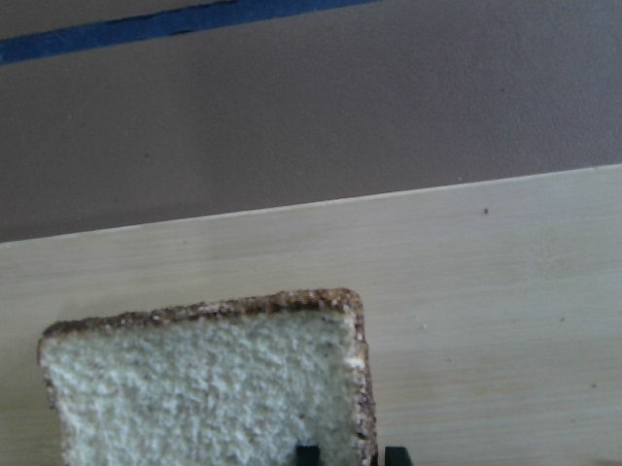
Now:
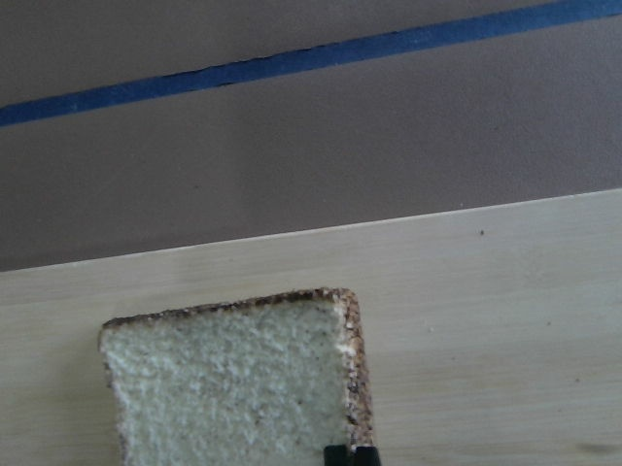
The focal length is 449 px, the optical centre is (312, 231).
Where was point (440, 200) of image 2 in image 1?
[436, 173]
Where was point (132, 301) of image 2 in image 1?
[65, 291]
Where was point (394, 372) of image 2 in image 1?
[379, 376]
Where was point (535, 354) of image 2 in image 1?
[545, 355]
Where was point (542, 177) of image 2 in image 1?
[554, 147]
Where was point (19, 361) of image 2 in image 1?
out of view
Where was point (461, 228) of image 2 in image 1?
[460, 206]
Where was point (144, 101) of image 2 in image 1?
[84, 51]
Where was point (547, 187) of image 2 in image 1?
[560, 160]
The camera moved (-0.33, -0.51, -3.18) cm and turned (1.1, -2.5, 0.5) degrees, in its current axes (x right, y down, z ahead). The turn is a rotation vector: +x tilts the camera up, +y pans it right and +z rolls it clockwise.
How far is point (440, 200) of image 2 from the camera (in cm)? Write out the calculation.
Match in image 1: (436, 173)
Lens distortion: small
Without the rotation = (436, 173) rotated by (-1.1, 2.5, -0.5) degrees = (457, 180)
Disparity in y = 180 - 200 = -20 px
Pixels from centre = 180 - 231 = -51 px
Depth = (focal length · move down - pixels from centre · move ahead) / disparity = (449 · (-0.51) - (-51) · (-3.18)) / (-20) = (-228.99 - 162.18) / (-20) = -391.17 / (-20) = 19.6 cm
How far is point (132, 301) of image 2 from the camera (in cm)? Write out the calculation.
Match in image 1: (65, 291)
Lens distortion: small
Without the rotation = (65, 291) rotated by (-1.1, 2.5, -0.5) degrees = (90, 300)
Disparity in x = 90 - 132 = -42 px
Pixels from centre = 90 - 312 = -222 px
Depth = (focal length · move right - pixels from centre · move ahead) / disparity = (449 · (-0.33) - (-222) · (-3.18)) / (-42) = (-148.17 - 705.96) / (-42) = -854.13 / (-42) = 20.3 cm
